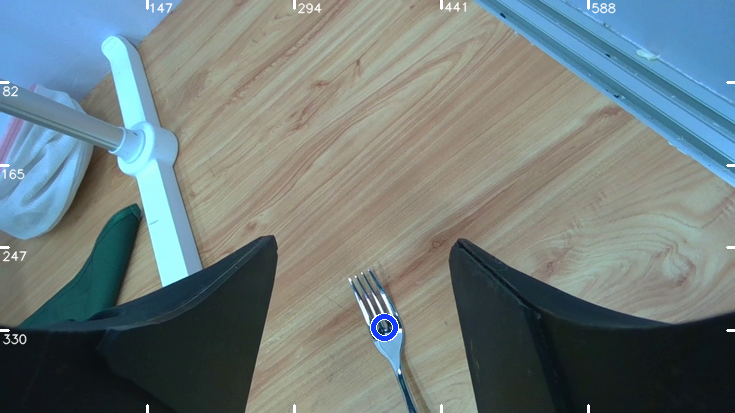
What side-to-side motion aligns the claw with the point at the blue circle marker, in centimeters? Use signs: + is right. 1.5
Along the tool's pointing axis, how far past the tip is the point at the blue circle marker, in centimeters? 1.3
